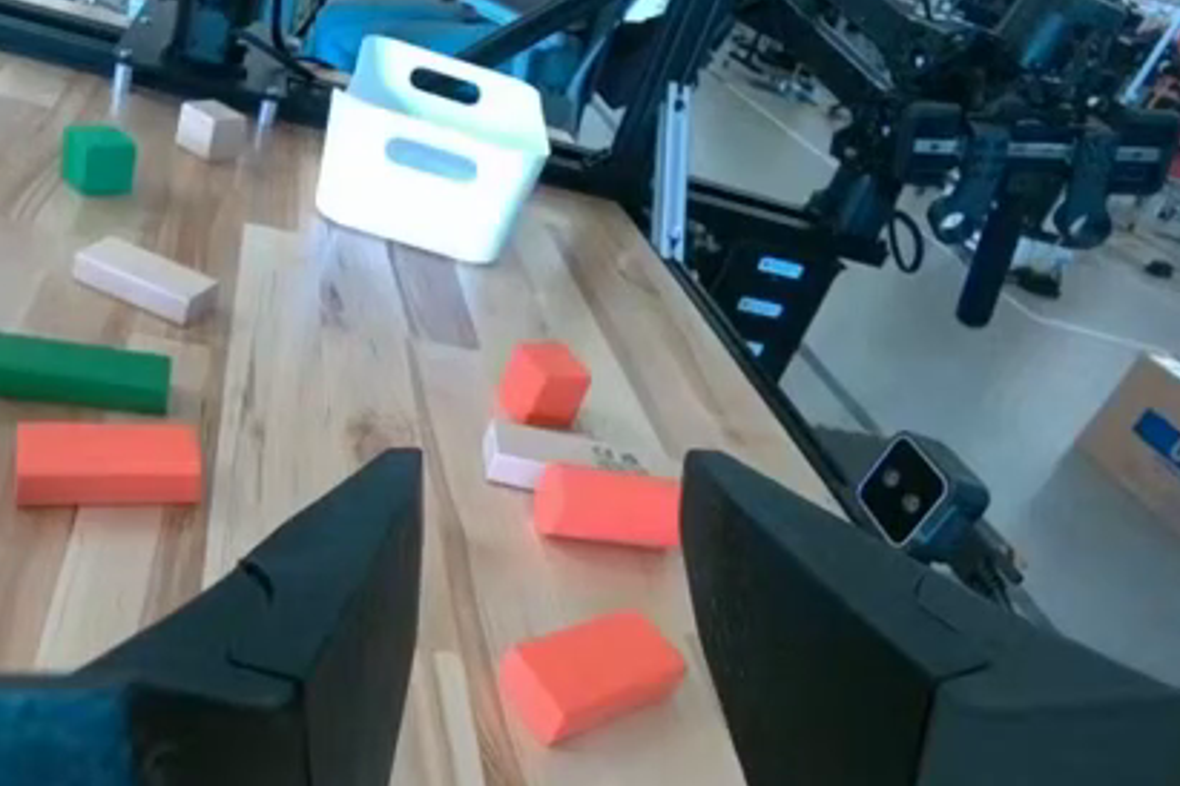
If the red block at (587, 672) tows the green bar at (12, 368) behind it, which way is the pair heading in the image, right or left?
right
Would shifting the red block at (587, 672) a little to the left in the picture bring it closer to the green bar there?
yes
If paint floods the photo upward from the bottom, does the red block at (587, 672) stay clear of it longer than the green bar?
no
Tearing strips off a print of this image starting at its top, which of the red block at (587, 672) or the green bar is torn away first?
the green bar
